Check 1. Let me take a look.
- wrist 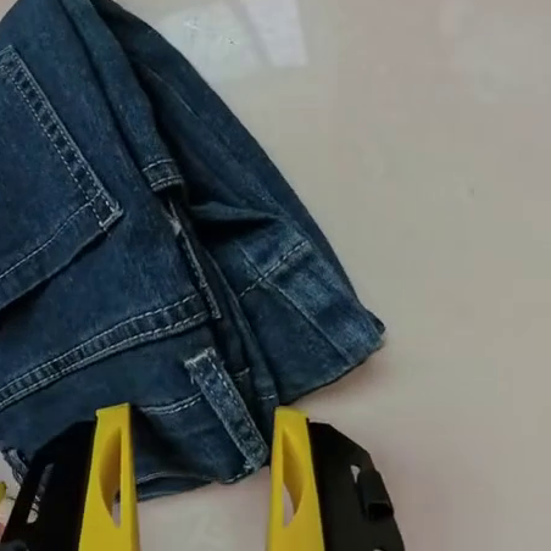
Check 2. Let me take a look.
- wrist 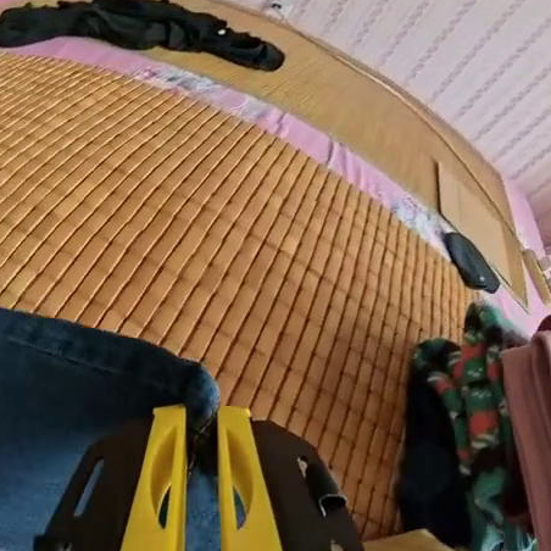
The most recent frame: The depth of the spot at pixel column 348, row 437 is 36.2 centimeters.
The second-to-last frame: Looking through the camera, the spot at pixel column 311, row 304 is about 13.3 centimeters away.
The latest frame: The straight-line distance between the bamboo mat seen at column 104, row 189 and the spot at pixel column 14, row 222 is 12.0 centimeters.
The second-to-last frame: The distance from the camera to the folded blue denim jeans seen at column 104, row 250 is 11.9 centimeters.
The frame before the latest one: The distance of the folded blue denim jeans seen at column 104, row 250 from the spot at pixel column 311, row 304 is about 8.0 centimeters.
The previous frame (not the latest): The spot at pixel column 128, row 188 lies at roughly 11.7 centimeters from the camera.
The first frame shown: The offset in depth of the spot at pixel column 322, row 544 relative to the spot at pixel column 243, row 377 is -7.1 centimeters.
